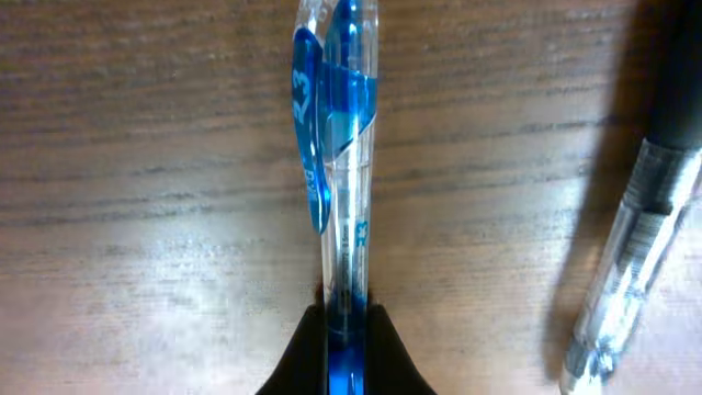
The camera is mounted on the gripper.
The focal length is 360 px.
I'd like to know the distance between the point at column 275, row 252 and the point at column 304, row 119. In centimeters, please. Approximately 3.6 centimeters.
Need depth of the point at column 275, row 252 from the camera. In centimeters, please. Approximately 8.9 centimeters.
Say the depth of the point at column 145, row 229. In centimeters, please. Its depth is about 8.6 centimeters.
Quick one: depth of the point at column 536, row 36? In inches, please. That's 2.5 inches.
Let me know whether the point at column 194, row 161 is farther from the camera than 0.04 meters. Yes.
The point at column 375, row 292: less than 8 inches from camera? Yes.
